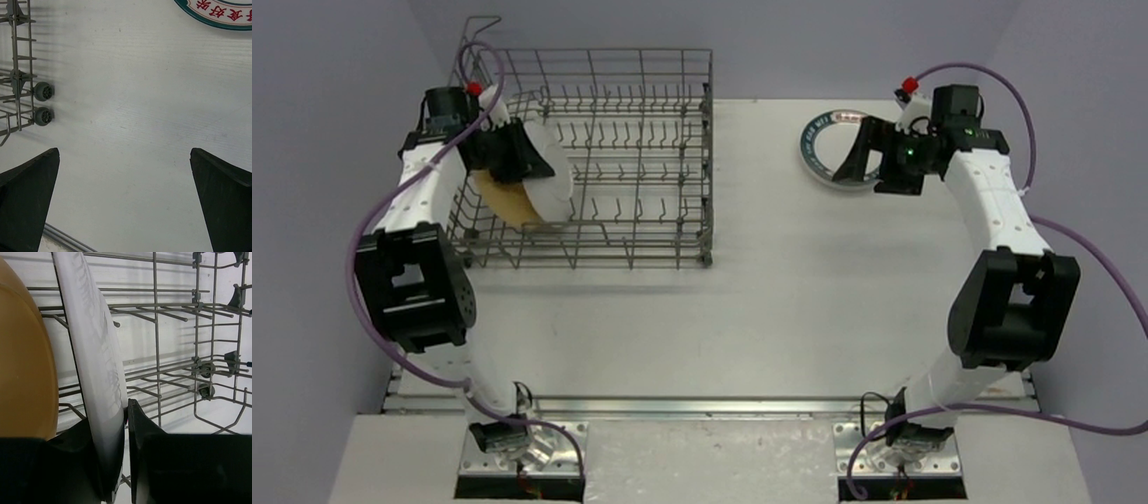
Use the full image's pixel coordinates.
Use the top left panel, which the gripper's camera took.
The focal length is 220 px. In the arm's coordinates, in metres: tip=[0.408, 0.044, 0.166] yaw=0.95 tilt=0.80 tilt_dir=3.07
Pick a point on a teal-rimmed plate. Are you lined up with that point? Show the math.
Teal-rimmed plate: pixel (230, 11)
Going straight down, the gripper lands at: (185, 114)
Offset right in the image ~ 0.051 m
Offset up in the image ~ 0.116 m
Image right, in the arm's axes = (cos(yaw), sin(yaw)) = (cos(0.95), sin(0.95)) = (0.582, 0.813)
Image up, in the arm's axes = (-sin(yaw), cos(yaw)) = (-0.813, 0.582)
Move = offset right * image right + offset up * image up = 0.051 * (0.582, 0.813) + 0.116 * (-0.813, 0.582) = (-0.065, 0.109) m
Goal = tip + move = (0.408, 0.044) + (-0.065, 0.109) = (0.343, 0.153) m
Distance to move = sqrt((-0.065)**2 + 0.109**2) = 0.127 m
Lined up (within 0.02 m)? 0.127 >= 0.02, so no
